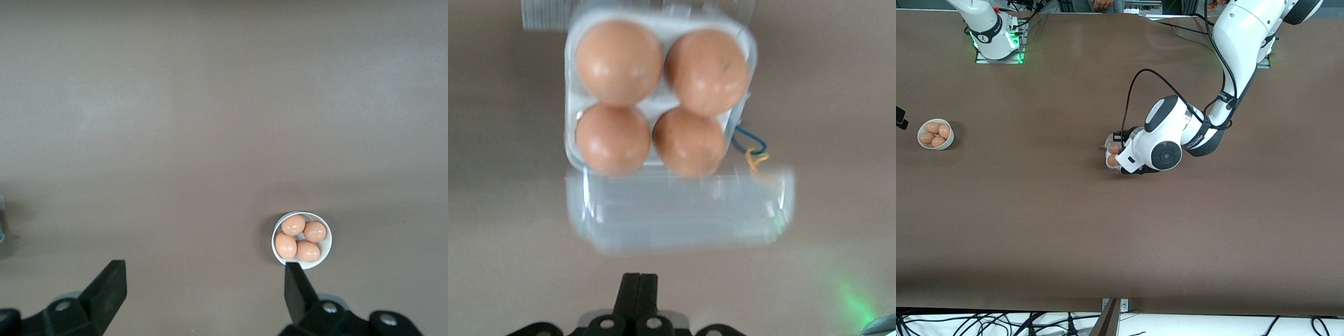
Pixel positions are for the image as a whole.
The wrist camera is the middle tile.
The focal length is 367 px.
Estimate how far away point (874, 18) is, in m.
0.247
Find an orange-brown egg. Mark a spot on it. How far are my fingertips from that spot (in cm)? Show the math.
Where the fingertips would meet: at (639, 295), depth: about 16.4 cm
Orange-brown egg: at (620, 60), depth: about 17.0 cm
Ahead = object depth - fingertip depth = 17.0 - 16.4 = 0.6 cm
Right of the fingertips: about -0.9 cm
Down from the fingertips: about -10.7 cm
Straight-line distance = sqrt(ahead^2 + right^2 + down^2) = sqrt(0.6^2 + (-0.9)^2 + (-10.7)^2) = 10.8 cm
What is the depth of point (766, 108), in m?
0.276
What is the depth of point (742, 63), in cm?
19.0
